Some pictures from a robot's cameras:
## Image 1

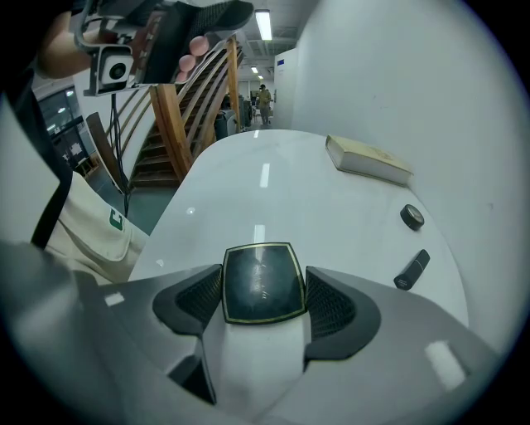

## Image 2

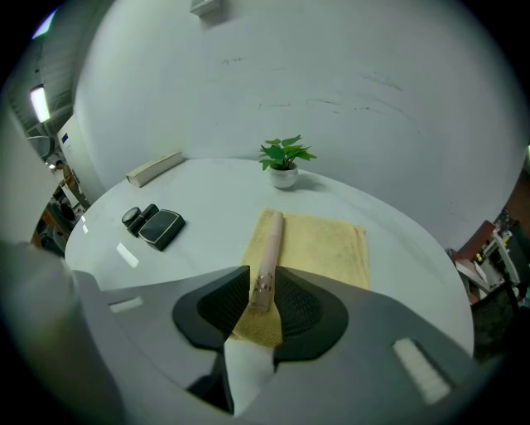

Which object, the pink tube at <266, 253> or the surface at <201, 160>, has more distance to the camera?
That would be the surface at <201, 160>.

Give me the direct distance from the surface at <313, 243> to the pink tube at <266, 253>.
Just about 0.060 m.

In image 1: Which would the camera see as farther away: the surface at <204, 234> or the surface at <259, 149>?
The surface at <259, 149> is deeper.

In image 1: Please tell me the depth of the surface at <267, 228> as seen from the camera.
It's about 0.153 m away.

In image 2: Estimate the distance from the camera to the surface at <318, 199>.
Maybe 0.225 m.

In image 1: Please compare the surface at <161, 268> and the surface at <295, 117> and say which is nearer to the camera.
The surface at <161, 268> sits closer.

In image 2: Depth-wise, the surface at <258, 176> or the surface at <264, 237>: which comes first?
That's the surface at <264, 237>.

